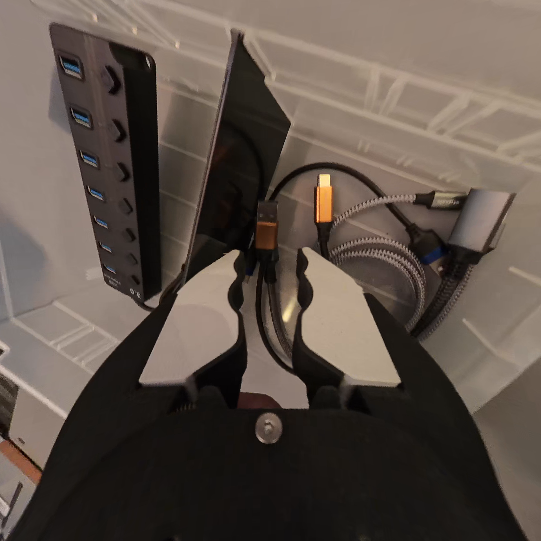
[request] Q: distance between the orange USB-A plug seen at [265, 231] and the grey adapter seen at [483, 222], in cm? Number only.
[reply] 11.0
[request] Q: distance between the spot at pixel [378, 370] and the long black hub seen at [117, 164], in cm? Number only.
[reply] 16.7
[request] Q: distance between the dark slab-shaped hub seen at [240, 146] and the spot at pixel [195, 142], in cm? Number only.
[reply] 8.7
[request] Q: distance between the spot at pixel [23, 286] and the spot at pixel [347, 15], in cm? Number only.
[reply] 24.2
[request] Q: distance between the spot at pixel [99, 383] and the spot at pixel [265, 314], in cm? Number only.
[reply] 13.4
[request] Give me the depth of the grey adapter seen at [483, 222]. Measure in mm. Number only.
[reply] 111
